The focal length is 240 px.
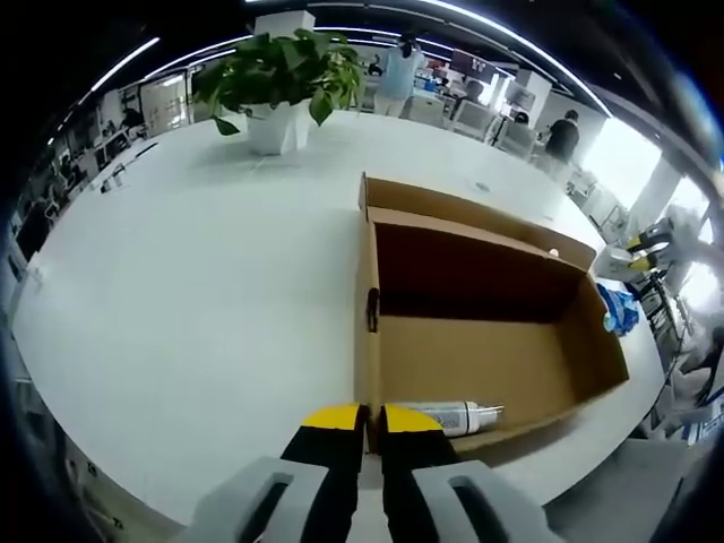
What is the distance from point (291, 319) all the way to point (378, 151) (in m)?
0.47

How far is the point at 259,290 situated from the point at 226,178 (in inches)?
11.67

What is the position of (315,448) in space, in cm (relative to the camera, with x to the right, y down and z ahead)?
(-2.0, 5.4, 7.0)

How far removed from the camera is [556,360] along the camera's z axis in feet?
0.77

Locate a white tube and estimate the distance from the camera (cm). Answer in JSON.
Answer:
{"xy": [454, 416], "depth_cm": 15.9}

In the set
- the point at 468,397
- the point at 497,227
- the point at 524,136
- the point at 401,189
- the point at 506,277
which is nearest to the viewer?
the point at 468,397

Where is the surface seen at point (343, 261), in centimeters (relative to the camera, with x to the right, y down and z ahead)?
(-3.4, -3.8, 27.1)

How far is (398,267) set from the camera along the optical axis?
19.9 centimetres

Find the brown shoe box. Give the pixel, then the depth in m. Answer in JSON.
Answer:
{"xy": [487, 363], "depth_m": 0.219}

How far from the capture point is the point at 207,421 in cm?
14.7

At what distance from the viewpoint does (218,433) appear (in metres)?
0.14

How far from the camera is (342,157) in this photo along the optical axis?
44.3 centimetres

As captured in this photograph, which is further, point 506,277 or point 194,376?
point 506,277

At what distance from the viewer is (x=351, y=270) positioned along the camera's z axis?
0.27 m

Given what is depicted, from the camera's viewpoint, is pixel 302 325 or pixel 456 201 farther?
pixel 456 201

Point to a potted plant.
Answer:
(276, 74)

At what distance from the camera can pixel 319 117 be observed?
317 millimetres

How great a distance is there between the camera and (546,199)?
596 millimetres

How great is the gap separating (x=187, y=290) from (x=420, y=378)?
10.46 inches
